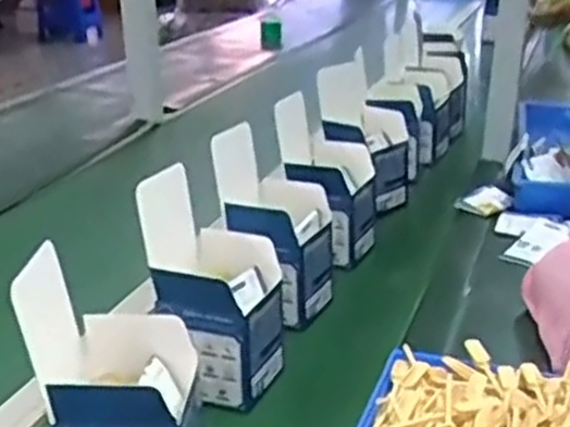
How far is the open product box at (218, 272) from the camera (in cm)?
69.0
